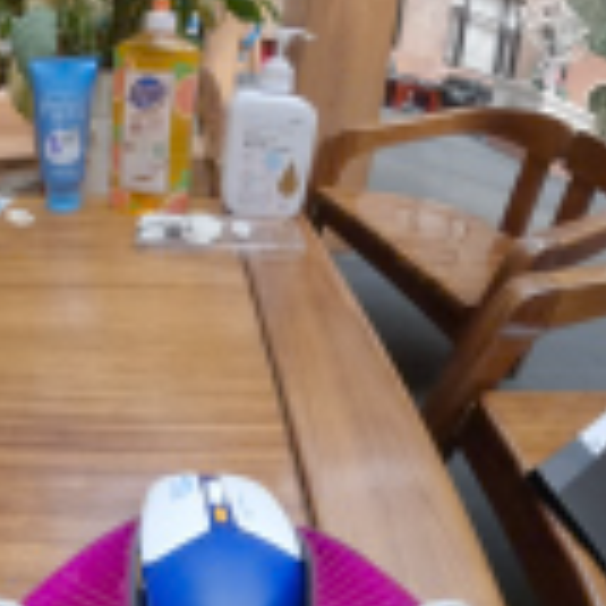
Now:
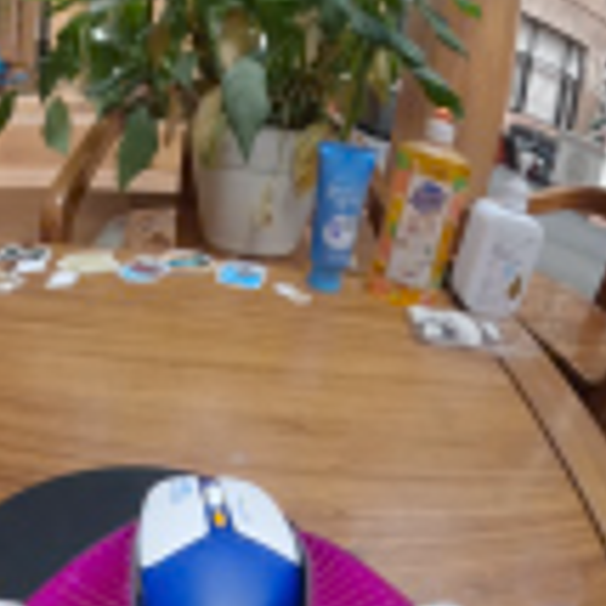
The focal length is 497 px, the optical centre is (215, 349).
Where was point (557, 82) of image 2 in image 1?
[496, 34]
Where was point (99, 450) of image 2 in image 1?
out of view
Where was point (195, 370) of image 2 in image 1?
out of view
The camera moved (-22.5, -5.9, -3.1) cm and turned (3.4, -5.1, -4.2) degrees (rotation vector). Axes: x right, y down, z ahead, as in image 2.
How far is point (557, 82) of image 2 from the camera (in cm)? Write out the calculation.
Match in image 1: (496, 34)
Lens distortion: too large to triangulate
Estimated depth ~ 504.7 cm
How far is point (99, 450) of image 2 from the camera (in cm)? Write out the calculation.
Match in image 1: out of view, so can't triangulate
Estimated depth ~ 30.3 cm
